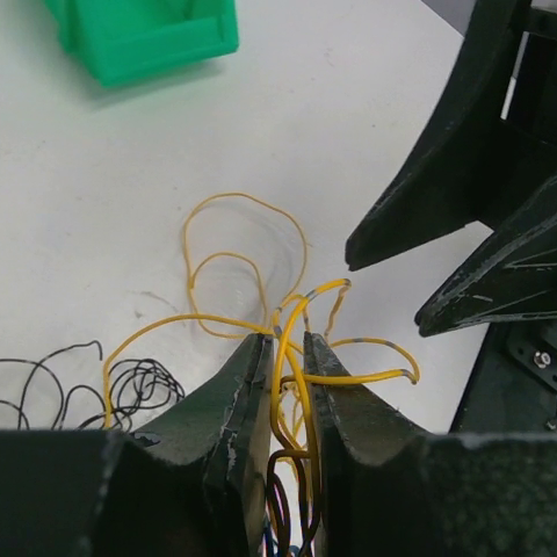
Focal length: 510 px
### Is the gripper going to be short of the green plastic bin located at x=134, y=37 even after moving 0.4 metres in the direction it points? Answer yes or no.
no

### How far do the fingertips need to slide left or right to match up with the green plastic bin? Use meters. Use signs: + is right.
-0.111

